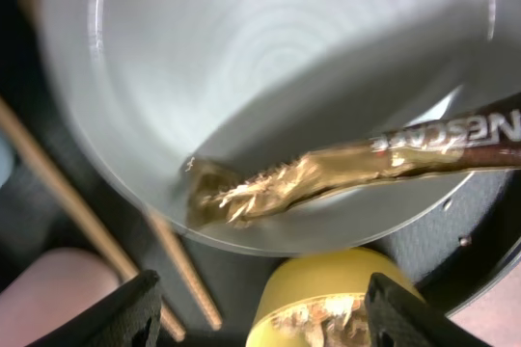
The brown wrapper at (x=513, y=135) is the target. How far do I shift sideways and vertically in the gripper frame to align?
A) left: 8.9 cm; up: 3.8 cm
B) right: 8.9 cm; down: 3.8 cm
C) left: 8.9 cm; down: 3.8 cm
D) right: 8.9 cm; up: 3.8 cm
D
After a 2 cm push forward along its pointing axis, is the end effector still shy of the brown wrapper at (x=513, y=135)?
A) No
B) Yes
B
